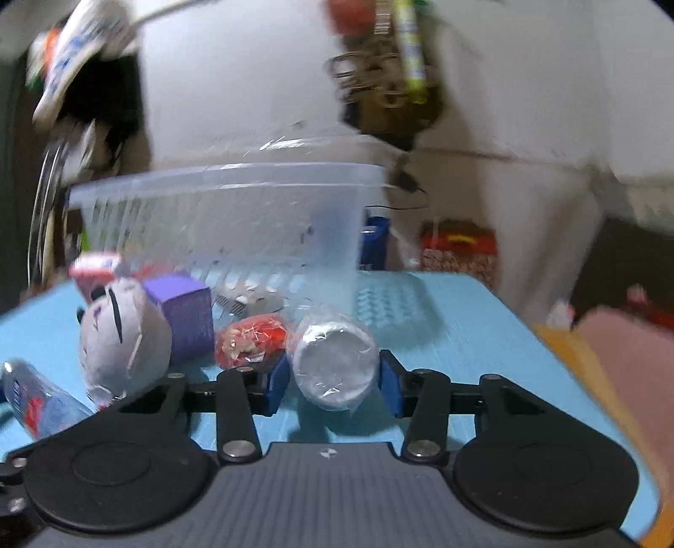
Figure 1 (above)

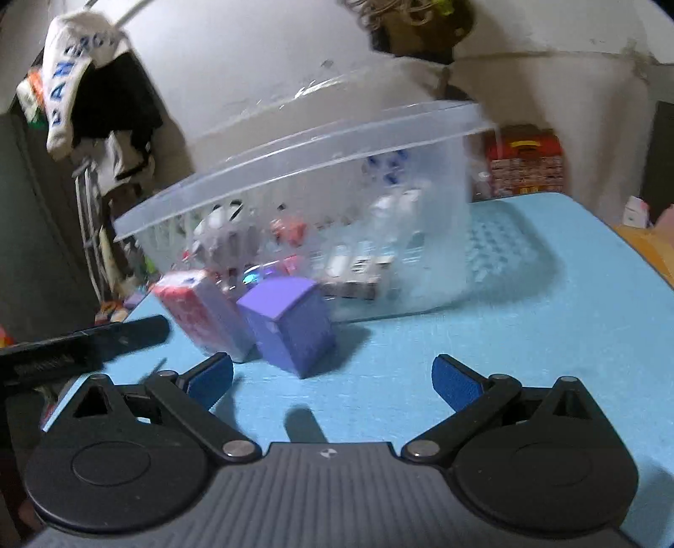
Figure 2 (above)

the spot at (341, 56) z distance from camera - 0.782 m
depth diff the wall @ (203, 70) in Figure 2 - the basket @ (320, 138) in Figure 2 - 0.716 m
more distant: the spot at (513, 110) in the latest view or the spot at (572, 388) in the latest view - the spot at (513, 110) in the latest view
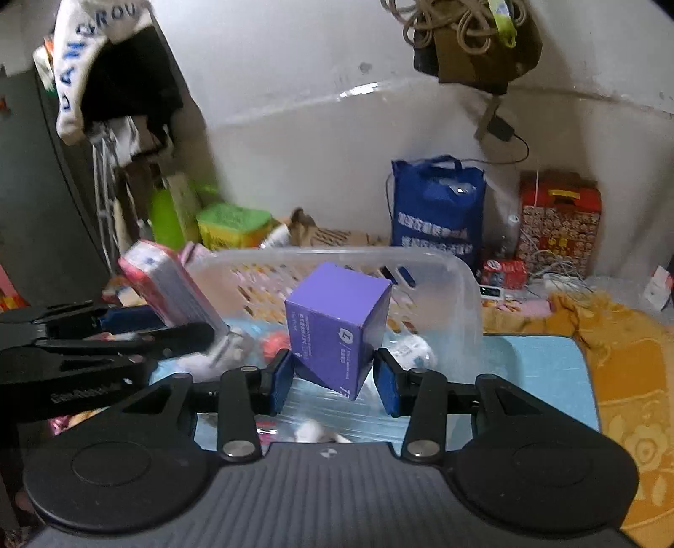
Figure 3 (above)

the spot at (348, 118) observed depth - 0.818 m
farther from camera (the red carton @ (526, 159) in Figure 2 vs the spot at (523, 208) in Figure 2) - the red carton @ (526, 159) in Figure 2
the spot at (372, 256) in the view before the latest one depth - 0.194 m
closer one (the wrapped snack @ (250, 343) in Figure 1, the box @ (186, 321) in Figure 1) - the wrapped snack
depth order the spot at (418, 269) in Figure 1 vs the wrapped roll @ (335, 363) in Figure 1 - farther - the spot at (418, 269) in Figure 1
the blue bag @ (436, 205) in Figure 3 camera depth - 0.735 m
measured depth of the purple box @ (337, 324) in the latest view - 0.113 m
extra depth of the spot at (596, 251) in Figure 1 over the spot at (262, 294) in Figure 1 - 0.633 m
